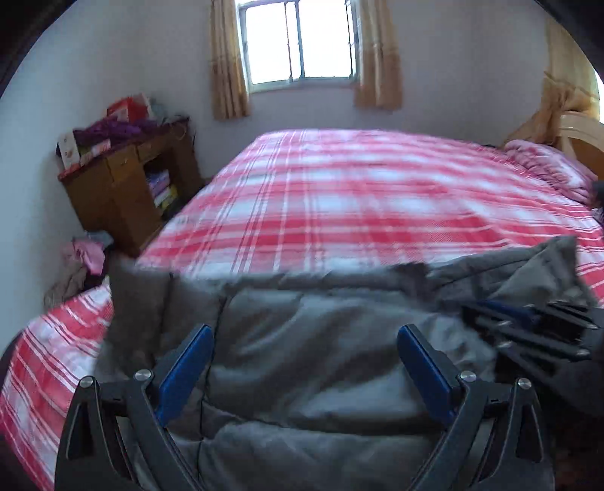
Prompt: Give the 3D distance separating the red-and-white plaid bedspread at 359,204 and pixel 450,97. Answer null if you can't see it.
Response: The red-and-white plaid bedspread at 359,204 and pixel 450,97 are 204.1 cm apart.

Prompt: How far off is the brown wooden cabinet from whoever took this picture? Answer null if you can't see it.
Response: The distance from the camera to the brown wooden cabinet is 112.5 cm.

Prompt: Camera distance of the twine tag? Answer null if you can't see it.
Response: null

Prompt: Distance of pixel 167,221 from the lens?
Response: Pixel 167,221 is at a depth of 167.4 cm.

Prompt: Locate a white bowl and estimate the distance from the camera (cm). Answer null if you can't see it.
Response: null

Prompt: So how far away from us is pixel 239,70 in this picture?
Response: Relative to the camera, pixel 239,70 sits at a depth of 140.0 cm.

